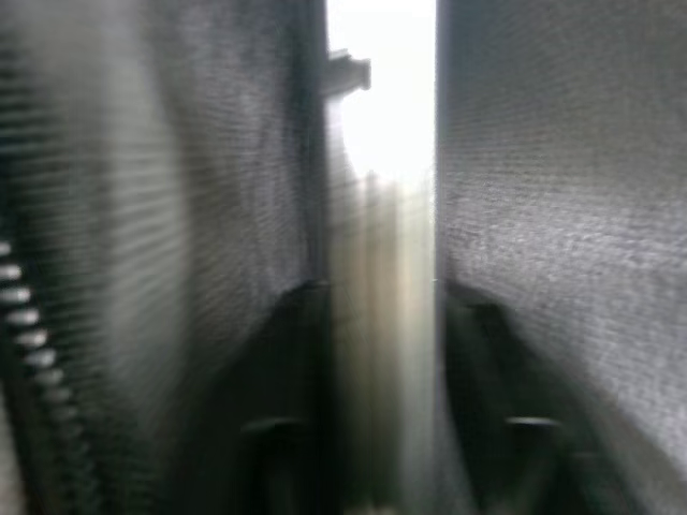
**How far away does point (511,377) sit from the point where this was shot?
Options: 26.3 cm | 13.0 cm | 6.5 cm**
6.5 cm

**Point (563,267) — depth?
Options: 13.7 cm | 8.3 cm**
8.3 cm

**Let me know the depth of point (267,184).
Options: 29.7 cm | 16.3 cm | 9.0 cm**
9.0 cm

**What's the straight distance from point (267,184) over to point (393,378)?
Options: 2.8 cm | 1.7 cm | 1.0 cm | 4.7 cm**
4.7 cm

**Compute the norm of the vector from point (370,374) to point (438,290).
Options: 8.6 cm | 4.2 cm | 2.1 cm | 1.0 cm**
2.1 cm

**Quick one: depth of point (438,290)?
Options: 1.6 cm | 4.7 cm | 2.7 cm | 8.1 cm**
8.1 cm

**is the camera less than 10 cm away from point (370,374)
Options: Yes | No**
Yes

